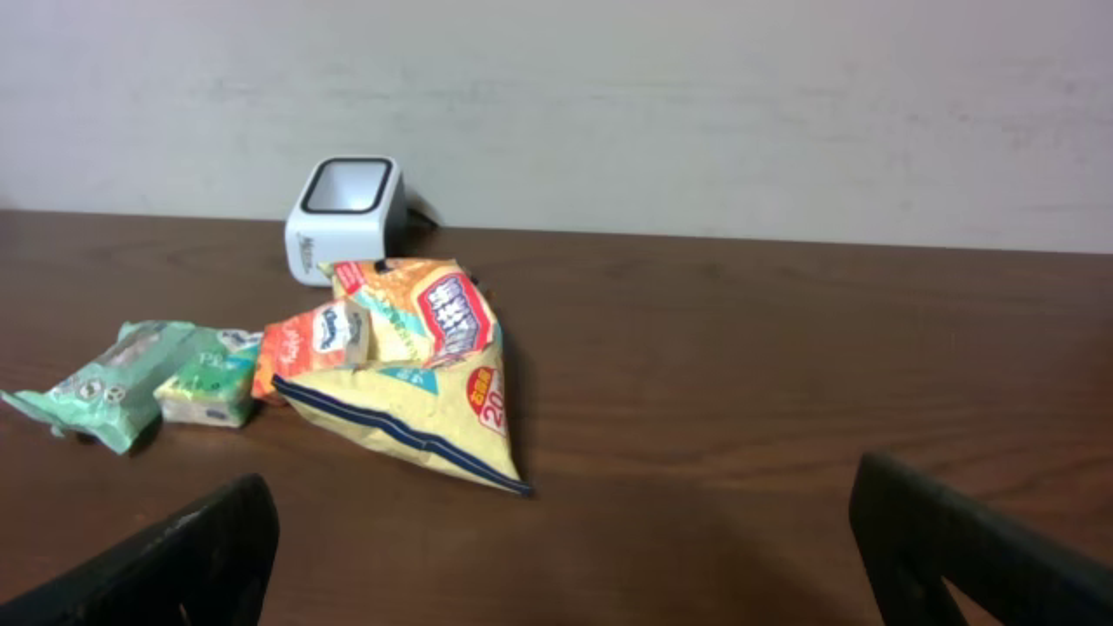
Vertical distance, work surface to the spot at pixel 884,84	15.7 centimetres
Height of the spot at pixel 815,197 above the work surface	4.9 centimetres
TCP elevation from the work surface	16.7 centimetres
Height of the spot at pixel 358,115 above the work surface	11.9 centimetres
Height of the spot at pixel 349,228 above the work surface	5.8 centimetres
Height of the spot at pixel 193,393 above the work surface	2.9 centimetres
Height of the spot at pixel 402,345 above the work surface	3.6 centimetres
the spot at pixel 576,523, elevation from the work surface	0.0 centimetres
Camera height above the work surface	24.6 centimetres
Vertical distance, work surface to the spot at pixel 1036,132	11.8 centimetres
